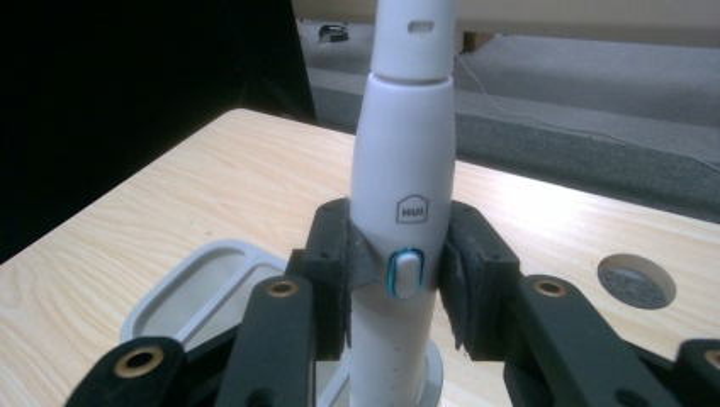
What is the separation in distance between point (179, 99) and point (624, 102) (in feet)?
5.54

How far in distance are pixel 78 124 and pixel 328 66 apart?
142.5cm

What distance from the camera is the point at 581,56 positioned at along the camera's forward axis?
1812 mm

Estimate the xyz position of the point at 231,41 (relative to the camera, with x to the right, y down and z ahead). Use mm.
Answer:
(-439, -558, 1266)

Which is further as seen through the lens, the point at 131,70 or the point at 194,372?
the point at 131,70

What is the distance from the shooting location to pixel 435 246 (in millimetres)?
90

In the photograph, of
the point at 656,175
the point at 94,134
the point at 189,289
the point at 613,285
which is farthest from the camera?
the point at 656,175

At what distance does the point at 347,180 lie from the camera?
412mm

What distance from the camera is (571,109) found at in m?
1.52

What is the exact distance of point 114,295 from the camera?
1.123 feet

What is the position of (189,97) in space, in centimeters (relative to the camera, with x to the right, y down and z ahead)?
(-54.3, -33.9, 117.5)

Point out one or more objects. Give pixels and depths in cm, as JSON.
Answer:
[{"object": "white electric toothbrush", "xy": [403, 194], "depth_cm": 8.3}, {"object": "table", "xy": [635, 280], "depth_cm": 29.2}, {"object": "holder", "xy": [182, 292], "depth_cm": 20.1}]

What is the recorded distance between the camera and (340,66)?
2.08 m

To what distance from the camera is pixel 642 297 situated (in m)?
0.28

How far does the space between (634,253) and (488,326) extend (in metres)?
0.29

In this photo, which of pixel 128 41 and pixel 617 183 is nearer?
pixel 128 41

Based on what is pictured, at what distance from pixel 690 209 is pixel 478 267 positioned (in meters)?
1.43

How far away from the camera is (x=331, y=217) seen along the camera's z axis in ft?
0.30
